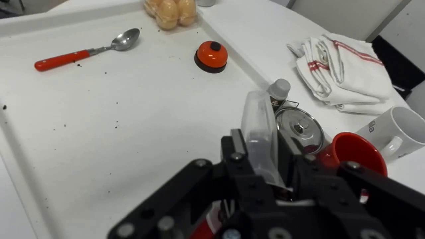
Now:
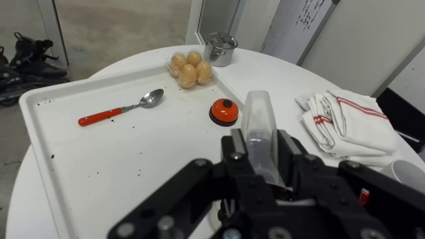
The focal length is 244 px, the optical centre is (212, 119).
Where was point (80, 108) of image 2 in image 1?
[37, 50]
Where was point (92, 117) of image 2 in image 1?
[53, 61]
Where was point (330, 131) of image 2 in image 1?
[327, 78]
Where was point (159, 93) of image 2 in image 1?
[134, 33]
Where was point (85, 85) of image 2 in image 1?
[39, 20]
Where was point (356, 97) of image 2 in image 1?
[352, 42]
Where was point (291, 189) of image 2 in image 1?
on the gripper
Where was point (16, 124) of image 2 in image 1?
out of view
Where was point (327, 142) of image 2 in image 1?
[322, 89]
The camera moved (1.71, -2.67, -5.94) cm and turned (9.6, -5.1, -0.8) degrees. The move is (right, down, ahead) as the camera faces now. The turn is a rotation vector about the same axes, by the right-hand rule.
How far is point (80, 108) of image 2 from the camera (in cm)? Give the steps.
Same point in image 1: (37, 50)
Lens distortion: small
Corrected for the turn = (37, 50) rotated by (-9.6, 5.1, 0.8) degrees = (73, 93)
Parallax in y = 93 − 108 = -15 px
Pixels from centre = 93 − 119 = -26 px
Depth = (focal length × move down − pixels from centre × move ahead) / parallax = (244 × (-2.67) − (-26) × (-5.94)) / (-15) = (-651.48 − 154.44) / (-15) = -805.92 / (-15) = 53.7 cm
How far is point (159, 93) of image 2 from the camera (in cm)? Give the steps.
Same point in image 1: (134, 33)
Lens distortion: small
Corrected for the turn = (134, 33) rotated by (-9.6, 5.1, 0.8) degrees = (161, 77)
Parallax in y = 77 − 93 = -16 px
Pixels from centre = 77 − 119 = -42 px
Depth = (focal length × move down − pixels from centre × move ahead) / parallax = (244 × (-2.67) − (-42) × (-5.94)) / (-16) = (-651.48 − 249.48) / (-16) = -900.96 / (-16) = 56.3 cm
